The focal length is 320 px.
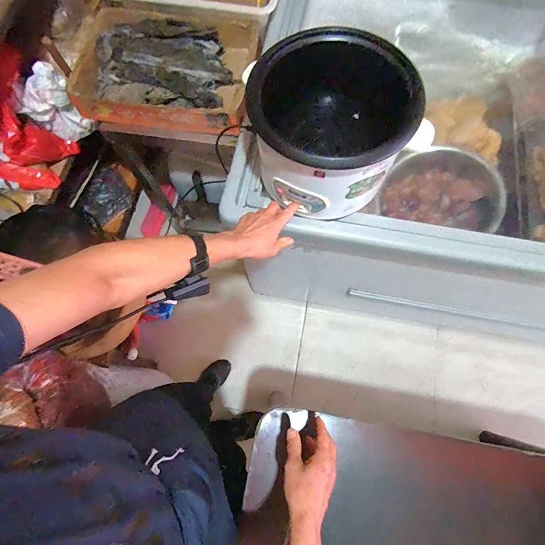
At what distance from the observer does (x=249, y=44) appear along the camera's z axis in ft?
2.876

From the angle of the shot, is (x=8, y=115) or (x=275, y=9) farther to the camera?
(x=8, y=115)

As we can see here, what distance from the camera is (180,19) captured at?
0.869m

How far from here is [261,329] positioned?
143.2 centimetres

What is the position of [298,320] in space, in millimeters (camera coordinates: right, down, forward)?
(115, 214, 1420)

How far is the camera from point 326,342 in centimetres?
139.9

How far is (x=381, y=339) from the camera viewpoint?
1.409 meters

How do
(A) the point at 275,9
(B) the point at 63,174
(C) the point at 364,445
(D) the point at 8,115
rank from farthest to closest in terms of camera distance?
(B) the point at 63,174
(D) the point at 8,115
(A) the point at 275,9
(C) the point at 364,445

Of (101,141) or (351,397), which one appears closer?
(101,141)

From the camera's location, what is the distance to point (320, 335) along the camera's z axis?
140.2 cm

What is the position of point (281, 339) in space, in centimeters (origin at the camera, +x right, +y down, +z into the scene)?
(3.8, 29.6, 140.8)

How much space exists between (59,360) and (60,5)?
3.382 ft

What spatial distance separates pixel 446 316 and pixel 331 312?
475 mm

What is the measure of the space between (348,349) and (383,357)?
15.5 centimetres

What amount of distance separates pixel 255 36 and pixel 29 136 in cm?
72.0

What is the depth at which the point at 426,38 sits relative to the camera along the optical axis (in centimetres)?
111.4

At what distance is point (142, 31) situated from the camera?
874mm

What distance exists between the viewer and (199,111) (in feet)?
2.575

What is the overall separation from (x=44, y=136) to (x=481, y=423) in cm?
183.7

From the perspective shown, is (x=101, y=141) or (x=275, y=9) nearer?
(x=275, y=9)

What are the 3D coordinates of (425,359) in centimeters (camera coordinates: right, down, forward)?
(64.7, 36.7, 135.2)

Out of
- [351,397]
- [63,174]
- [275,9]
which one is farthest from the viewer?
[351,397]

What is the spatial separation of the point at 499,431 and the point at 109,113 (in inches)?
65.75
